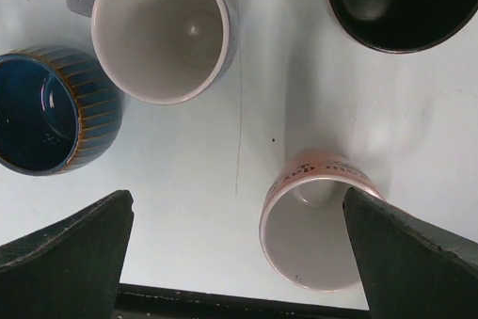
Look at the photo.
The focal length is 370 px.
If the left and right halves of the photo were swapped, would the dark blue mug end up in the left half?

No.

Swiping the dark blue mug toward the gripper: left or right, from the camera's view?

Right.

